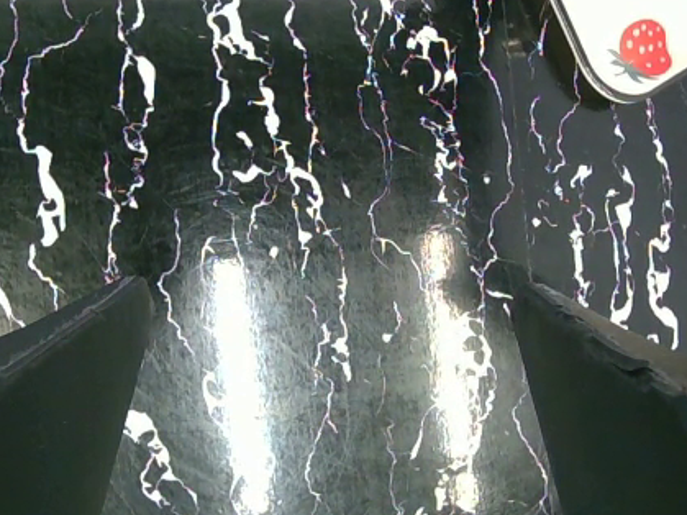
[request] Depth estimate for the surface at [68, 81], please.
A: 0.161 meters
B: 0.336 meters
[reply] B
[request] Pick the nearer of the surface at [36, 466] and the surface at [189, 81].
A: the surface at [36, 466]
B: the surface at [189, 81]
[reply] A
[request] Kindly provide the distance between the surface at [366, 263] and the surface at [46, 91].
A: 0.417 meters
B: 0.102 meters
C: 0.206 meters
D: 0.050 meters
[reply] C
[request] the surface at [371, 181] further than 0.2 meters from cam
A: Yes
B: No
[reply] A
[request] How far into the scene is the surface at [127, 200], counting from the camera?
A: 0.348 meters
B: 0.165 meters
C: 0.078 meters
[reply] A
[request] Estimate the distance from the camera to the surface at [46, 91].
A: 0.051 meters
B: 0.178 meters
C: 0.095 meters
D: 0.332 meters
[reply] D
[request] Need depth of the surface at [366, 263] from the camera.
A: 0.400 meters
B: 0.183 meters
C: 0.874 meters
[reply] A
